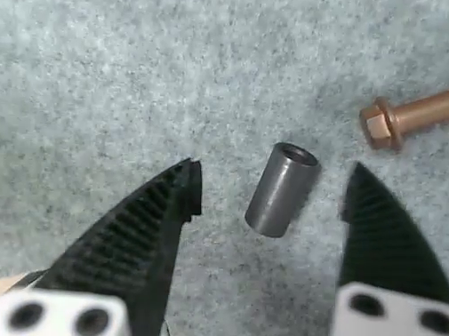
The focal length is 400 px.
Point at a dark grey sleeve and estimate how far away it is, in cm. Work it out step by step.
Position in the image: (282, 188)
Opposite edges: (265, 235), (301, 148)
Span in the image = √((301 − 265)² + (235 − 148)²) = 94 px
Actual span ≈ 3.7 cm
Distance from the camera = focal length × actual span / span in the image = 400 × 3.7 / 94 = 15.7 cm
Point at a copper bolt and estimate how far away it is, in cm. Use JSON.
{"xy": [435, 108], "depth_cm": 13.8}
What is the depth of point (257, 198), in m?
0.160
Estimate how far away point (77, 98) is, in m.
0.173
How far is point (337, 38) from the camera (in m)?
0.144
